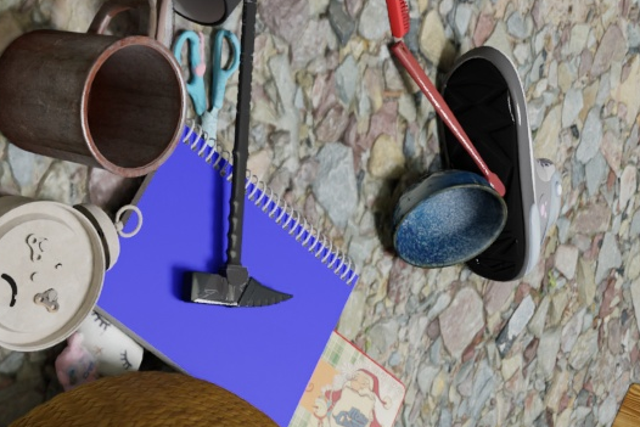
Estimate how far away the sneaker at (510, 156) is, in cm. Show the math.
Edge pixels: (470, 49), (524, 274)
Real size across the view ≈ 24.4 cm
Apparent size = √((524 − 470)² + (274 − 49)²) = 231 px
Focal length ≈ 1120 px
Distance = focal length × real size ÷ apparent size = 1120 × 24.4 ÷ 231 = 118.3 cm
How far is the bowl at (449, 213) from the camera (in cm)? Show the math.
Edge pixels: (392, 217), (507, 217)
Real size across the view ≈ 11.3 cm
Apparent size = 507 − 392 = 115 px
Distance = focal length × real size ÷ apparent size = 1120 × 11.3 ÷ 115 = 110.1 cm
